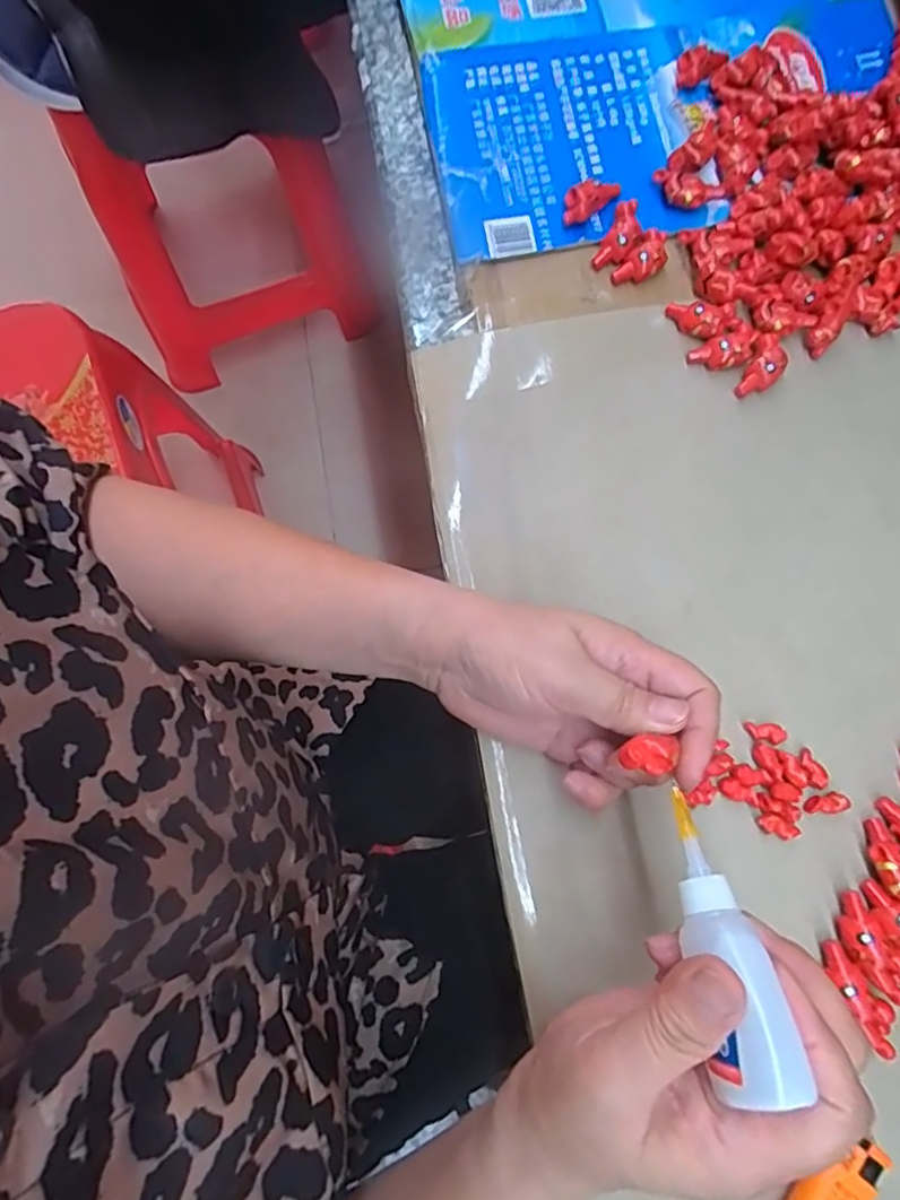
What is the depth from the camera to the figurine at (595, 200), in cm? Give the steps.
Opposite edges: (564, 224), (618, 184)
Physical size parallel to the image plane ≈ 3.7 cm
Apparent size = sqrt((618 - 564)^2 + (224 - 184)^2) = 67 px
Focal length ≈ 660 px
Distance = focal length * physical size / apparent size = 660 * 3.7 / 67 = 36.4 cm
